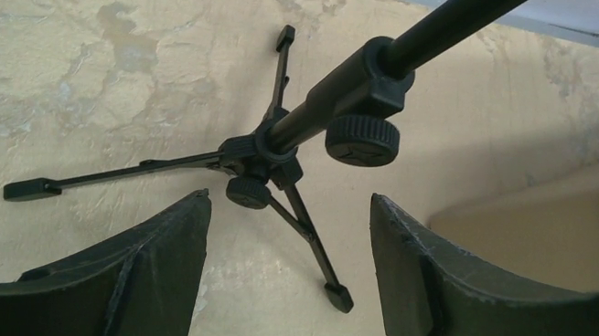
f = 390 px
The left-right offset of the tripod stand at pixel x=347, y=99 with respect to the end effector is 1.9 cm right.
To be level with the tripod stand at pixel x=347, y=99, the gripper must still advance 0.8 cm.
